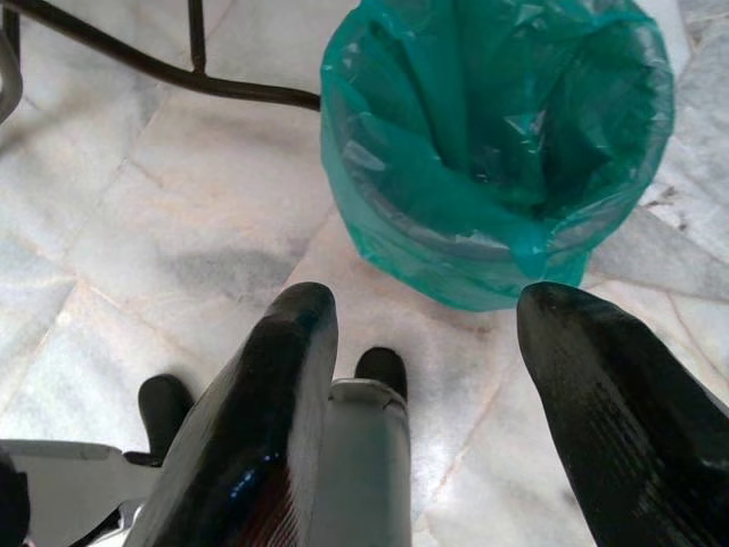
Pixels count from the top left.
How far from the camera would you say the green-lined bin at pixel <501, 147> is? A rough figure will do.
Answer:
The camera is 56 cm from the green-lined bin at pixel <501, 147>.
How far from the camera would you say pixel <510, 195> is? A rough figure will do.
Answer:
The camera is 57 cm from pixel <510, 195>.
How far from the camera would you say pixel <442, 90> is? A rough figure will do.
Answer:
The camera is 44 cm from pixel <442, 90>.
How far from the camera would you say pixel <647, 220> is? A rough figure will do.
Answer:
The camera is 64 cm from pixel <647, 220>.
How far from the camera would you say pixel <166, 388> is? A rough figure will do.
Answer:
The camera is 62 cm from pixel <166, 388>.
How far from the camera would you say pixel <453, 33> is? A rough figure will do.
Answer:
The camera is 43 cm from pixel <453, 33>.
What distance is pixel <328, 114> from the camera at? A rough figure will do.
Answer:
Roughly 39 cm.
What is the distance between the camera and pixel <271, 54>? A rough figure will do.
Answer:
Roughly 70 cm from the viewpoint.
